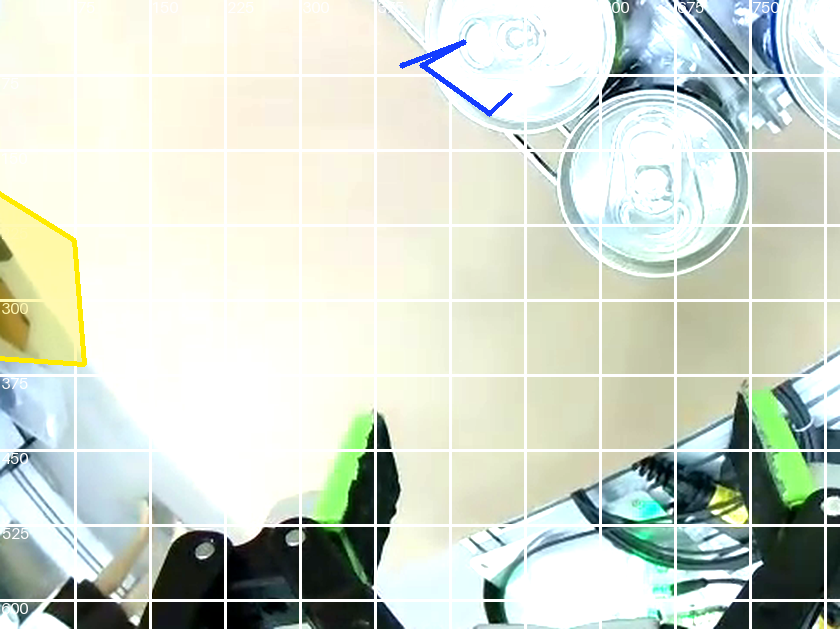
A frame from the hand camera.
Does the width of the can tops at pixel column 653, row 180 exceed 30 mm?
Yes.
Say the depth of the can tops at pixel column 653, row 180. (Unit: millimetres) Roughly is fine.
Looks like 163 mm.
